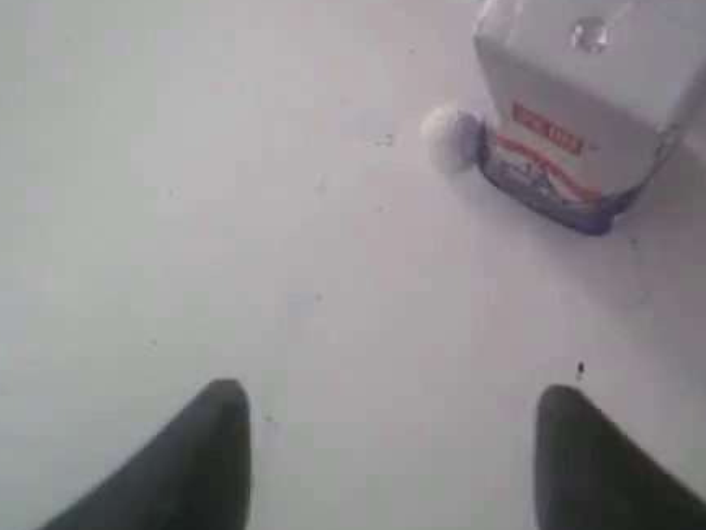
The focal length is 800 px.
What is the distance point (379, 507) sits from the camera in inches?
9.61

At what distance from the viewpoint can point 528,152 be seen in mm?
197

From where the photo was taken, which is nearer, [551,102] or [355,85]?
[551,102]

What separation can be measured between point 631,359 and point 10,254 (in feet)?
0.673

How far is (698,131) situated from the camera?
24.2cm

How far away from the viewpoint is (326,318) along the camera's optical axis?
256 mm

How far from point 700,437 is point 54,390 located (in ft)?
0.656

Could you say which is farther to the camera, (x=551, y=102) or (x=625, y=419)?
(x=625, y=419)

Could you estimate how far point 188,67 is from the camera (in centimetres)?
27.8

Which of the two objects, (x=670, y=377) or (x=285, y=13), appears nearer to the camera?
(x=670, y=377)

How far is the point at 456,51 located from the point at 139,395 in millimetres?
151

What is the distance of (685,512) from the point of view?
0.274 ft

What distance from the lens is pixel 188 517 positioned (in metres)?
0.091

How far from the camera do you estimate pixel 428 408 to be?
9.68 inches

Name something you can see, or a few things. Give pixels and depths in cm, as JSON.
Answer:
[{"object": "small carton", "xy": [605, 67], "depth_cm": 14.4}]

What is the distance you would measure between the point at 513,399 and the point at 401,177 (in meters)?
0.078

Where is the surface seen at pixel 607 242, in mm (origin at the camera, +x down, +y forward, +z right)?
(-7, 243, 78)

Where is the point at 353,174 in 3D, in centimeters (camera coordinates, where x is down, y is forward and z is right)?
(-3.0, 26.1, 0.0)
